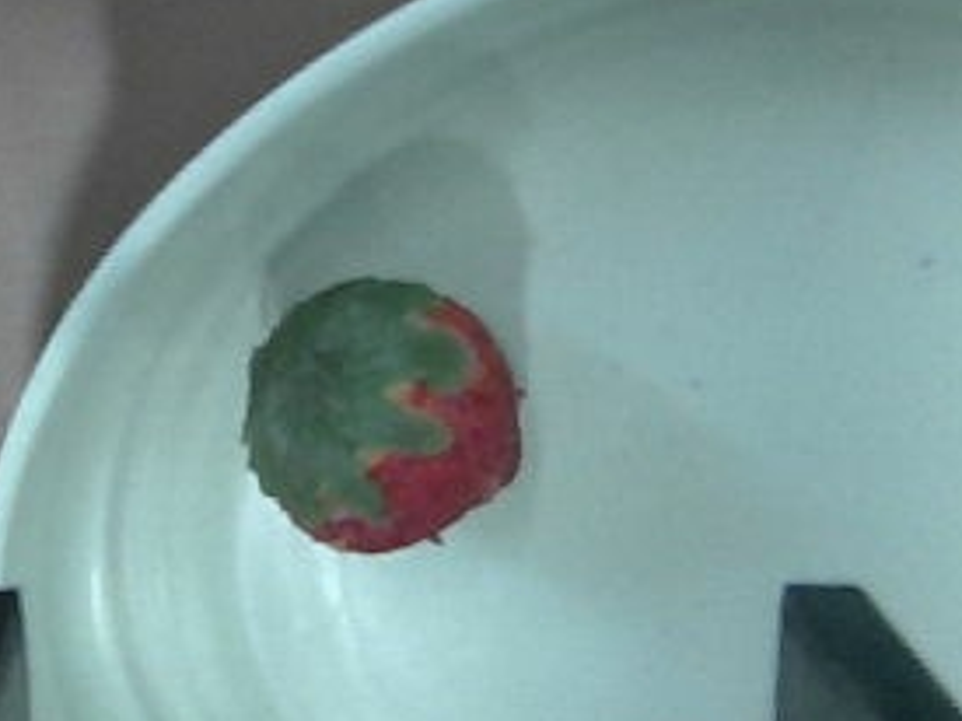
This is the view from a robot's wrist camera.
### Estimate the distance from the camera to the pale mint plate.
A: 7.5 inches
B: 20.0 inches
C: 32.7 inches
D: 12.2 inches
A

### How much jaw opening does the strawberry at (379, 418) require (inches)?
1.2 inches

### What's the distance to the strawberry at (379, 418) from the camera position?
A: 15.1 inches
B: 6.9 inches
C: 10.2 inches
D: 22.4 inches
B

